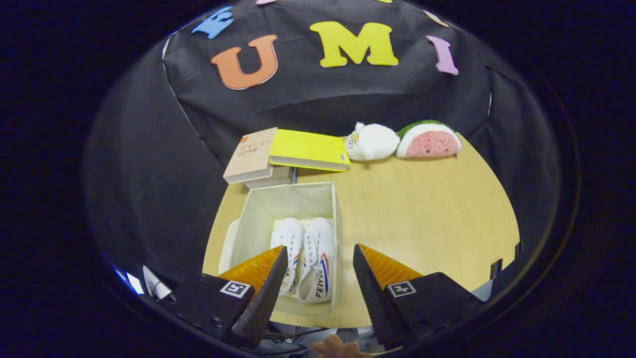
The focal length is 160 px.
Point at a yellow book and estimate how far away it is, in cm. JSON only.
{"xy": [303, 149], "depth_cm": 49.8}
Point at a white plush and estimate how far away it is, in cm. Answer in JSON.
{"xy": [371, 142], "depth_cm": 48.4}
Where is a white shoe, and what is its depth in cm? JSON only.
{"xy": [288, 231], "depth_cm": 35.7}
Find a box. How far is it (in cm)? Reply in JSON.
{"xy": [303, 202], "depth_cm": 36.0}
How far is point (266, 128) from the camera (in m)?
0.704
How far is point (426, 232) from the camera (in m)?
0.326
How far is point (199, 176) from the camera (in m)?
0.683
